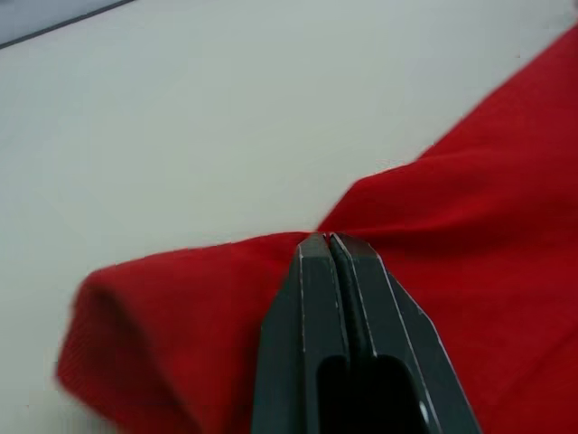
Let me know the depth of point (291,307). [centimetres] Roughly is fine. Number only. 6
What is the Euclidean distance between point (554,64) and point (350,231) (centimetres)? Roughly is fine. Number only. 13
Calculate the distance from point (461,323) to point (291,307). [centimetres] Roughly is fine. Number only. 4
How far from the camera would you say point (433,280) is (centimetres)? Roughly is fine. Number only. 9
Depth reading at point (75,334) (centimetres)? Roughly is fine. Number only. 7
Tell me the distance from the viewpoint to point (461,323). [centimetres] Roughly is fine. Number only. 8
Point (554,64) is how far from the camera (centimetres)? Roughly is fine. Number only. 15
